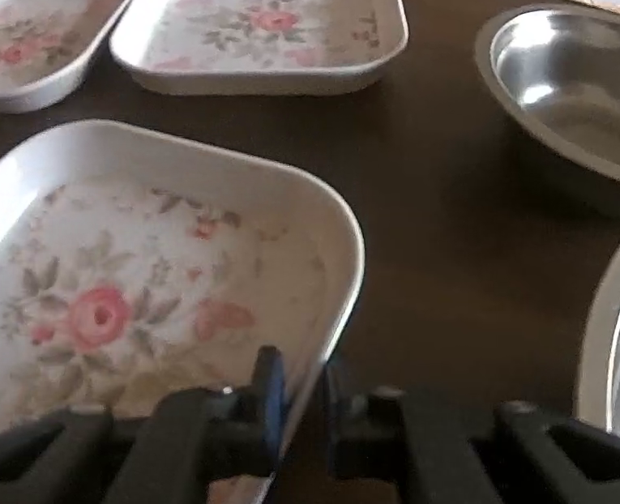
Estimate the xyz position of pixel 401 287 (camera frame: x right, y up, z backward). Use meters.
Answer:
(0.031, -0.012, -0.199)

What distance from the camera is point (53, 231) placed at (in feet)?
0.602

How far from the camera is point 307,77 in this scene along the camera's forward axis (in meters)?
0.255

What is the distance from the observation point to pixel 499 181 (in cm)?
23.0

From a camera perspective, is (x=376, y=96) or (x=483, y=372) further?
(x=376, y=96)

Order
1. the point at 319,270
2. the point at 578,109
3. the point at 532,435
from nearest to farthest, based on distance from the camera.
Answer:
1. the point at 532,435
2. the point at 319,270
3. the point at 578,109

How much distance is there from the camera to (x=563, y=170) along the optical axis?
19.5 centimetres

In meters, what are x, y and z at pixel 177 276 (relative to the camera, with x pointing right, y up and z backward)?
(-0.038, -0.007, -0.169)

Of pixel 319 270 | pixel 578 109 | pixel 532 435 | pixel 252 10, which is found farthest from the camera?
pixel 252 10

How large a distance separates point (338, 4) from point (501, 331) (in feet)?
0.731

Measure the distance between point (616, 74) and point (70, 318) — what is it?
251mm

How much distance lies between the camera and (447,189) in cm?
22.8

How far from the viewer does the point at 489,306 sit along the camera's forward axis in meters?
0.193

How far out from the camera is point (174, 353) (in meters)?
0.158

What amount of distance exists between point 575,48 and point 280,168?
17.3 cm

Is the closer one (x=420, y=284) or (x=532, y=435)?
(x=532, y=435)

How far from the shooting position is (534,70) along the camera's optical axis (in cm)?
25.1

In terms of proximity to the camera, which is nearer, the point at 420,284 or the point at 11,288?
the point at 11,288

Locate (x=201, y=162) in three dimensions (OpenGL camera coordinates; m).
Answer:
(-0.032, 0.026, -0.173)

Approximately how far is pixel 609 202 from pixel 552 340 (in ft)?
0.188

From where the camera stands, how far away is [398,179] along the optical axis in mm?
232

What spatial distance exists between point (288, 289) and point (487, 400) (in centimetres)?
6.9

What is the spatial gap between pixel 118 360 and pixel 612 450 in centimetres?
12.8
